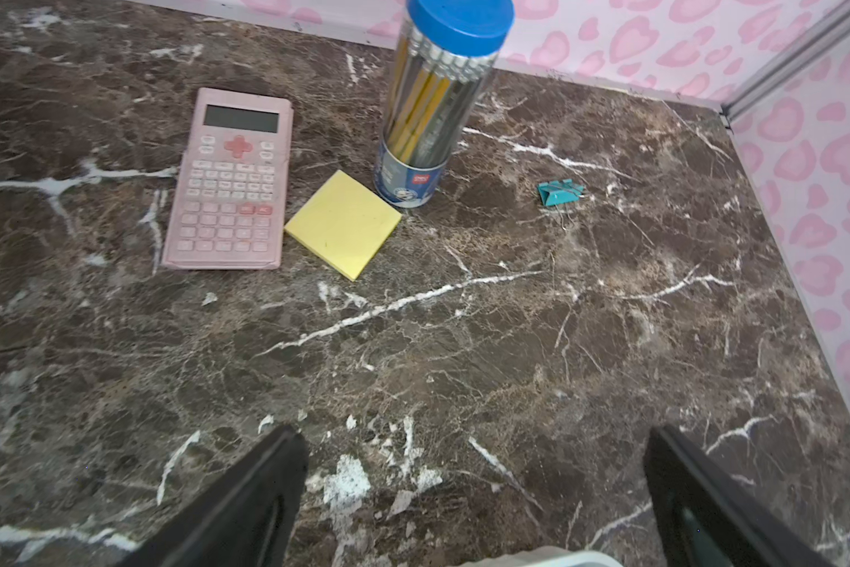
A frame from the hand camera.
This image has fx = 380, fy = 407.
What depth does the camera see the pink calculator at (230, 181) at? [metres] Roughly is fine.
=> 0.32 metres
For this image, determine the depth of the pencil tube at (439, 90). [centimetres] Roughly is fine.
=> 25 centimetres
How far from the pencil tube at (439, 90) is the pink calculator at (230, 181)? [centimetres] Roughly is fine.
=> 20 centimetres
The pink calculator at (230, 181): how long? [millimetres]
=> 161 millimetres
